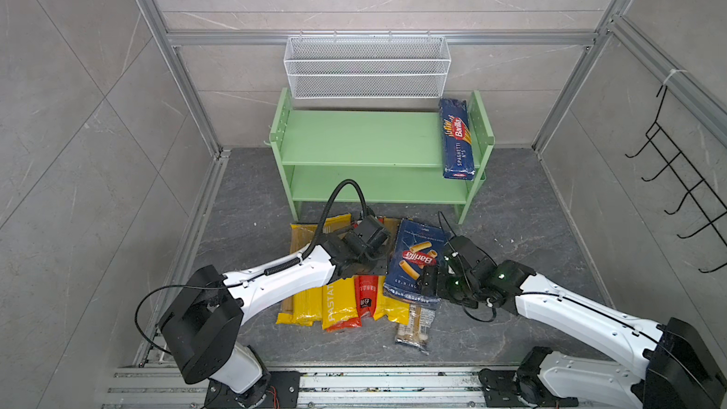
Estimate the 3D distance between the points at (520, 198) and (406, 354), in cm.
61.6
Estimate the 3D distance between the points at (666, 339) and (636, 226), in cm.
48.0
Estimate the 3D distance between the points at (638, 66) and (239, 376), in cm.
110.0
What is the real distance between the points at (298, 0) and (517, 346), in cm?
101.7
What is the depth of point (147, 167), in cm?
89.7
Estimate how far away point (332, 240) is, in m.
0.62
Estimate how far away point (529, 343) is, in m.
0.82
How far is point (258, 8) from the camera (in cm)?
88.9
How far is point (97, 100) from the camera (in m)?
0.72
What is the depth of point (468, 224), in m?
1.03
